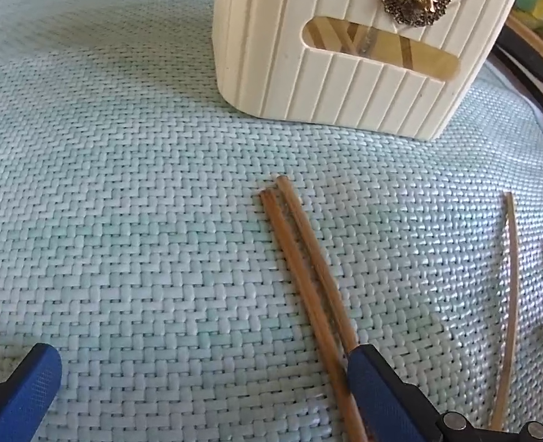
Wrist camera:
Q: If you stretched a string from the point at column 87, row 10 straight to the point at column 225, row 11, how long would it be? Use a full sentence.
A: Between the point at column 87, row 10 and the point at column 225, row 11, the distance is 8 inches.
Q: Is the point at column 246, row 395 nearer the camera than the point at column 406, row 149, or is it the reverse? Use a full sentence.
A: Out of the point at column 246, row 395 and the point at column 406, row 149, closest to the camera is the point at column 246, row 395.
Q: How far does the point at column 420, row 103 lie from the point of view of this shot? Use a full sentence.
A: In camera coordinates, the point at column 420, row 103 has a depth of 7 inches.
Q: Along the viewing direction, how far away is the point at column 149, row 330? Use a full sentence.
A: From where the picture was taken, the point at column 149, row 330 is about 4 inches away.
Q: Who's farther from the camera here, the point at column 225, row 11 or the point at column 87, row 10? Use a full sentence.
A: Between the point at column 225, row 11 and the point at column 87, row 10, the one lying at greater depth is the point at column 87, row 10.
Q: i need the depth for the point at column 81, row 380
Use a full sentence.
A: The distance from the camera to the point at column 81, row 380 comes out to 4 inches.
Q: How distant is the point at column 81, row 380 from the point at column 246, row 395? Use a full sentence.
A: The actual distance between the point at column 246, row 395 and the point at column 81, row 380 is close to 2 inches.
